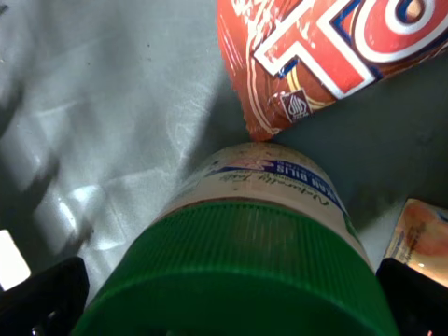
Estimate the distance from the fingertips to the red snack bar wrapper near 310,49.
The red snack bar wrapper near 310,49 is 75mm away.
